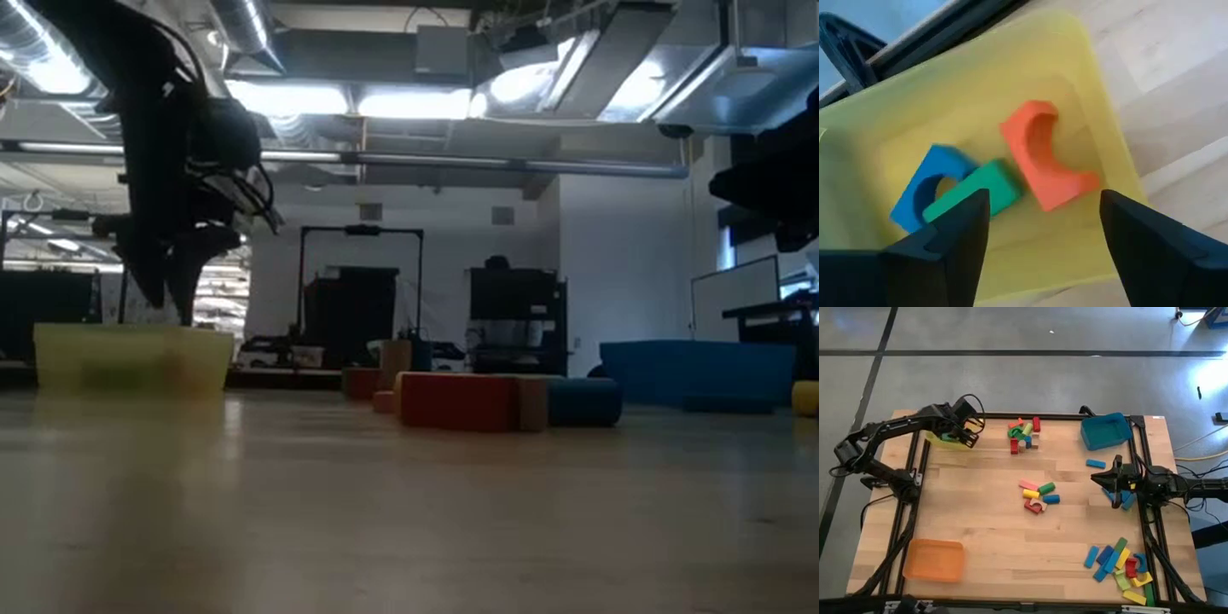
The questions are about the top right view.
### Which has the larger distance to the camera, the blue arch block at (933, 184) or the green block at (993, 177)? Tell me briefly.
The blue arch block sits farther back.

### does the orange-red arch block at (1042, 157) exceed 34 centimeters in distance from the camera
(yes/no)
No.

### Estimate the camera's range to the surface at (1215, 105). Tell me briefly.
It's roughly 17.8 centimeters from the lens.

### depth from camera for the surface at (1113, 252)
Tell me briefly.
Around 9.5 centimeters.

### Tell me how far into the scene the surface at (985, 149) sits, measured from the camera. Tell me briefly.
Estimated at 20.5 centimeters.

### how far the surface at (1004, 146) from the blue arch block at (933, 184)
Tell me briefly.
roughly 5.9 centimeters

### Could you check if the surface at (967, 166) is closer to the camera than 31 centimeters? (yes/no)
Yes.

